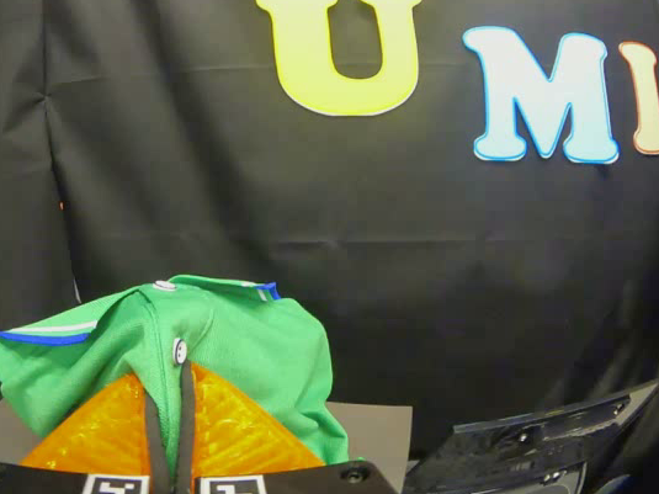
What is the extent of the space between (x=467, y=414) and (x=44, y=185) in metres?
1.248

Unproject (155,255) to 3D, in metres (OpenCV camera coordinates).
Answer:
(-0.364, 0.025, 0.797)

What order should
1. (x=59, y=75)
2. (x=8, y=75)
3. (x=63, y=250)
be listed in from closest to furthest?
(x=8, y=75)
(x=59, y=75)
(x=63, y=250)

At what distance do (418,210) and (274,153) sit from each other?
0.316m

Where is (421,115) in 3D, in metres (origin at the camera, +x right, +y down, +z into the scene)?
(0.198, -0.280, 0.746)

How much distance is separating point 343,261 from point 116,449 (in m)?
0.770

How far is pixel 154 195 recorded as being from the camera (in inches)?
29.46

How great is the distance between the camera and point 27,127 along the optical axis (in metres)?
0.574

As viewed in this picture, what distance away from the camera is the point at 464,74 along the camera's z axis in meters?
0.712

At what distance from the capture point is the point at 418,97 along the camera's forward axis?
735 mm

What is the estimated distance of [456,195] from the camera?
0.795 m

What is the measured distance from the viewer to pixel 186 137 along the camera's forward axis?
0.721m

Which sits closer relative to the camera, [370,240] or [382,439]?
[382,439]

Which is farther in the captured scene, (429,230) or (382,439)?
(429,230)

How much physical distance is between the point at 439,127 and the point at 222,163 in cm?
44.2

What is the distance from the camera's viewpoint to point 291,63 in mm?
698

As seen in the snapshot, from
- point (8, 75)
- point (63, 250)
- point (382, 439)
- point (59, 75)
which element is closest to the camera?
point (382, 439)

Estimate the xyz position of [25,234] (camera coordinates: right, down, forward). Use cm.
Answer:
(-57.6, -1.6, 61.6)

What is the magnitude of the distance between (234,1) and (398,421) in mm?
808

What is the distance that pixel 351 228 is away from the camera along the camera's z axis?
2.693ft

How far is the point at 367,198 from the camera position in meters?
0.801

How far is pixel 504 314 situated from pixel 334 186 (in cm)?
53.2
